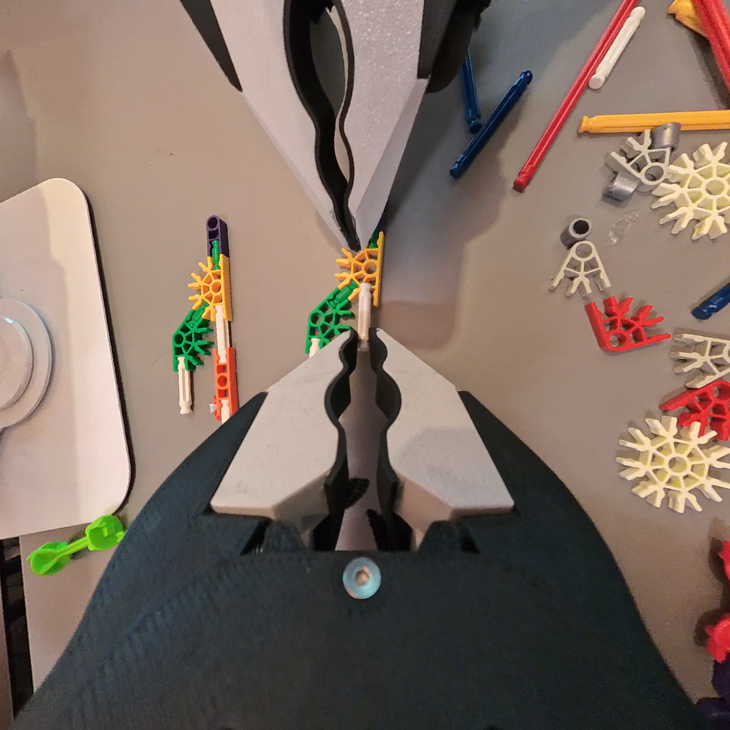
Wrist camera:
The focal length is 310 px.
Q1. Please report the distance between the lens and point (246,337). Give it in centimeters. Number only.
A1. 17.6

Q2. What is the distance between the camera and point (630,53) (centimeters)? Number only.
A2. 13.9

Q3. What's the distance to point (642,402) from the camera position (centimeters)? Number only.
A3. 13.3

